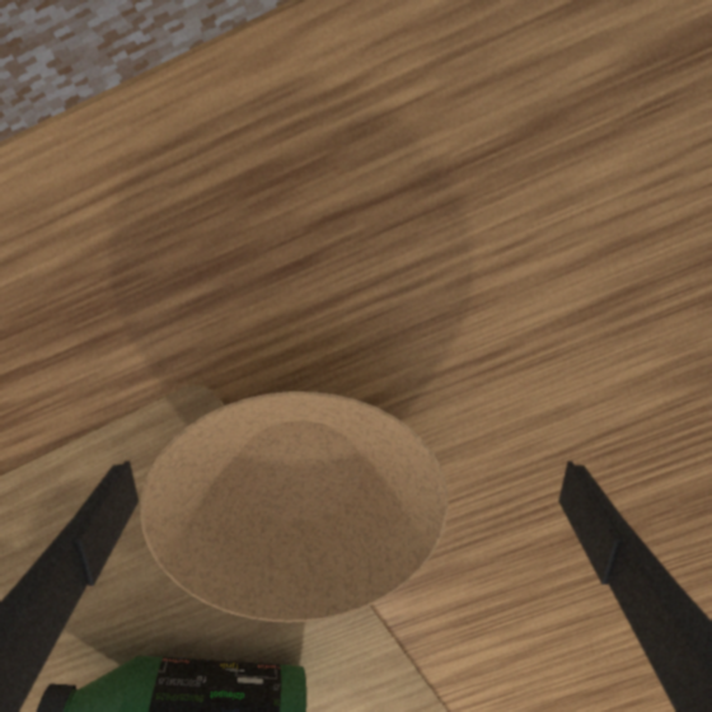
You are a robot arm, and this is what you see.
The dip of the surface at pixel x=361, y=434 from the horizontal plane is 40 deg.
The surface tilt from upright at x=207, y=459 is 49 deg.
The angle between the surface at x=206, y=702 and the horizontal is 79 deg.
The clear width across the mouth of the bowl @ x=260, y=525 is 13cm.
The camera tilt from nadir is 28 deg.
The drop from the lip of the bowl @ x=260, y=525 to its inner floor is 3cm.
